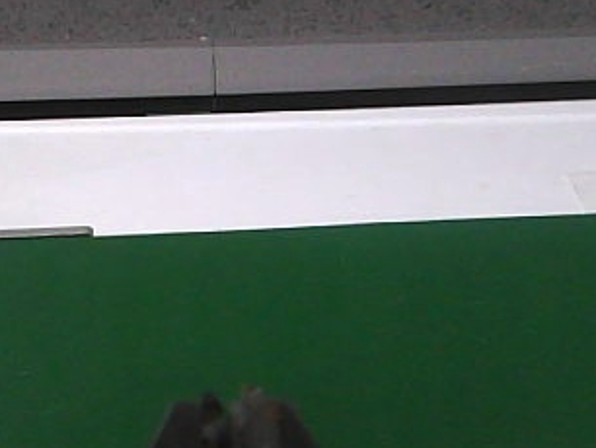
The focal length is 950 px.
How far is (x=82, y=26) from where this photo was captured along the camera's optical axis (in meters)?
0.582

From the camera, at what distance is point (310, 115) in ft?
2.084

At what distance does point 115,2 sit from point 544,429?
35.7cm

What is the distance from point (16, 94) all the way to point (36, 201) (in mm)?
95

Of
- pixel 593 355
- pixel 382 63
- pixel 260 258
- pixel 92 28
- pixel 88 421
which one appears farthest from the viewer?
pixel 382 63

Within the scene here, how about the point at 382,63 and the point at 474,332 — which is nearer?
the point at 474,332

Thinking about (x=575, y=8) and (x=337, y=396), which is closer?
(x=337, y=396)

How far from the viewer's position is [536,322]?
409mm

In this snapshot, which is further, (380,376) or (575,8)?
(575,8)

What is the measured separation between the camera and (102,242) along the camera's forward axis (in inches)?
17.26

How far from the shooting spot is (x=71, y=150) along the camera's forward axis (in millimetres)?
599

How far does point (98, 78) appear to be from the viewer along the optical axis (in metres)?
0.615

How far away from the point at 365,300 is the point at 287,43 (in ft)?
0.804

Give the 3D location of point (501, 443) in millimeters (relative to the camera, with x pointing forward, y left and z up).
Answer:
(361, -75, -82)

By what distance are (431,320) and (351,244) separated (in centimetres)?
5.6

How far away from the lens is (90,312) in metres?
0.405

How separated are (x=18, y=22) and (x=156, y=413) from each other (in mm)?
310

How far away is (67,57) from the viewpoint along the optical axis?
0.602 meters

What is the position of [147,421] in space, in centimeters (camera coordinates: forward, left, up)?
(36.4, 5.8, -7.6)

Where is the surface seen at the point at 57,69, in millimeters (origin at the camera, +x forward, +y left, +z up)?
(607, 155, 100)

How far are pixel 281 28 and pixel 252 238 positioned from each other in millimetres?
199

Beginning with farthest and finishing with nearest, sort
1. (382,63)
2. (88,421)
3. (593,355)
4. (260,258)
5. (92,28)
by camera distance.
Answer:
(382,63) → (92,28) → (260,258) → (593,355) → (88,421)

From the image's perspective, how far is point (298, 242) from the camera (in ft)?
1.451
